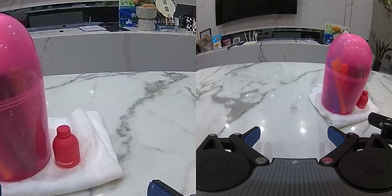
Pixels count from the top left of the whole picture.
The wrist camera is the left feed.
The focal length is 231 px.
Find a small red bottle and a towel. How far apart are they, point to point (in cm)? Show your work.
Small red bottle: at (66, 147), depth: about 21.9 cm
Towel: at (79, 176), depth: about 21.3 cm
Offset in the image plane: about 3.1 cm
Depth offset = 21.9 - 21.3 = 0.6 cm
Straight-line distance = sqrt(offset in the image plane^2 + depth offset^2) = sqrt(3.1^2 + 0.6^2) = 3.2 cm
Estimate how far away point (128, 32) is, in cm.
131.7
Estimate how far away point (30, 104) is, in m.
0.188
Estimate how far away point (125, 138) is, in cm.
27.6
